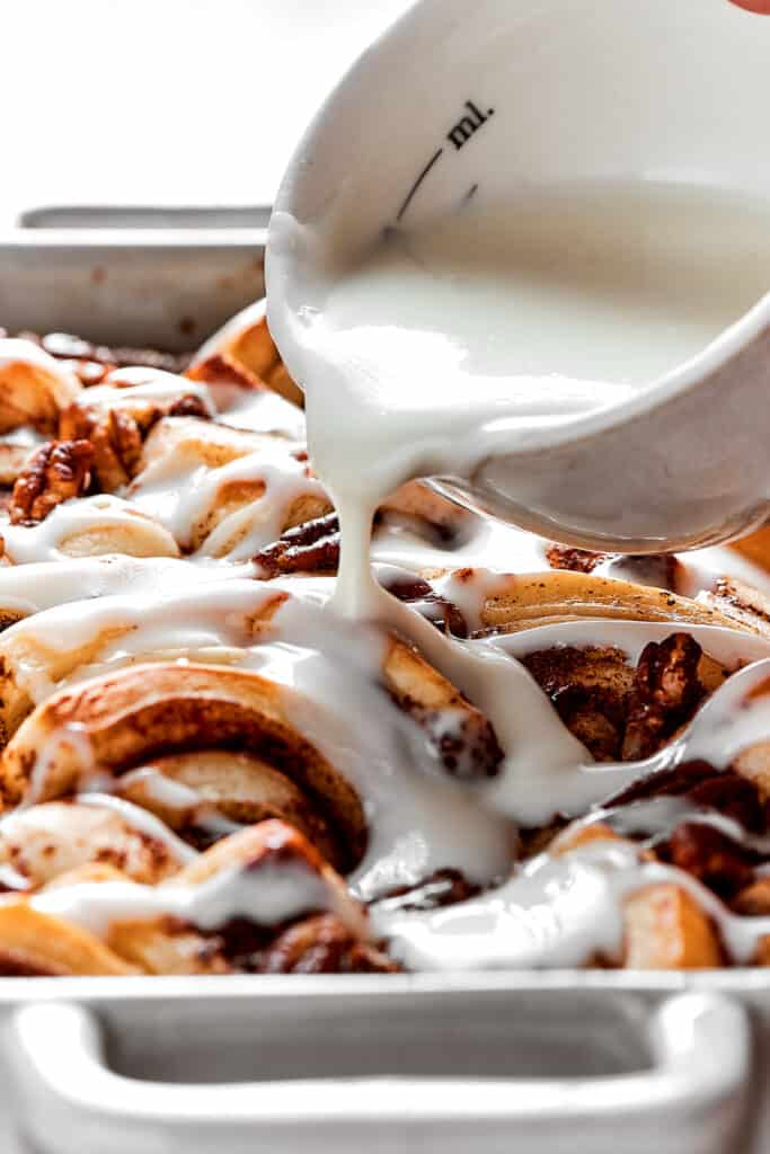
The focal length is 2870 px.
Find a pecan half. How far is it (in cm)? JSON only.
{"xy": [322, 951], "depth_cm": 49.3}
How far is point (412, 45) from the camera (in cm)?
62.4
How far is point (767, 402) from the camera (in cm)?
53.4
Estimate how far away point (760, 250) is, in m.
0.604
